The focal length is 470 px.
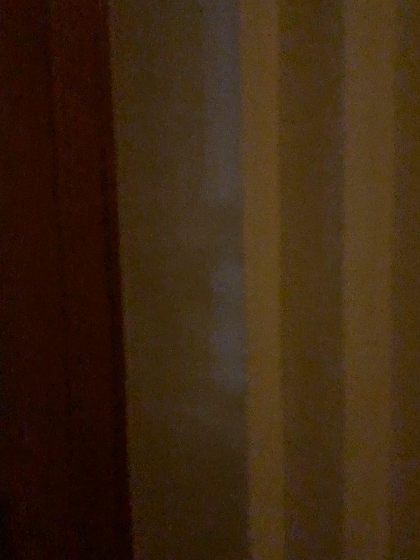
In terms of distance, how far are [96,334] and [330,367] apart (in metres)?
0.54

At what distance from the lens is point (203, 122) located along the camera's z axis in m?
0.93

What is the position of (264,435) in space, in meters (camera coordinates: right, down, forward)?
(0.13, 0.37, 1.06)

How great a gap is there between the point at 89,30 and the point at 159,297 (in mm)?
612

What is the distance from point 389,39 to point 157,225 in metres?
0.75

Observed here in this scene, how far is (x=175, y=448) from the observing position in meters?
1.05

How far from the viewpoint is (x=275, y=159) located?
101 cm

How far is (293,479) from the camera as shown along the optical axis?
41.4 inches

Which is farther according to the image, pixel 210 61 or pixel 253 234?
pixel 253 234

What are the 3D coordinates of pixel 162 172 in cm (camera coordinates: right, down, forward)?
(-10, -22, 102)

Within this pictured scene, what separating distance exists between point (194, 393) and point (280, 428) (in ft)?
0.72

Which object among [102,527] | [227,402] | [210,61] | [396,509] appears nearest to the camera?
[210,61]

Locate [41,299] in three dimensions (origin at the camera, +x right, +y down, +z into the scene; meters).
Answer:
(-0.36, 0.05, 0.99)

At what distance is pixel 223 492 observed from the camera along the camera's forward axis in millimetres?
990

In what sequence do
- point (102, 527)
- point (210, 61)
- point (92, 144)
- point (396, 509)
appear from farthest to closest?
point (396, 509)
point (102, 527)
point (92, 144)
point (210, 61)

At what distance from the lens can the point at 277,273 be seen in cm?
103

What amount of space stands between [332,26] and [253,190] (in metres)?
0.37

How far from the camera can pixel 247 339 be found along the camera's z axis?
964 millimetres

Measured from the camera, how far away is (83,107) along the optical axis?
103 cm

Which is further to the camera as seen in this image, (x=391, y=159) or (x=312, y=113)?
(x=391, y=159)

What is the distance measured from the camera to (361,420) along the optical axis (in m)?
1.16

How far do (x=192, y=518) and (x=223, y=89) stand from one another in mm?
918

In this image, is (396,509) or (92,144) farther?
(396,509)
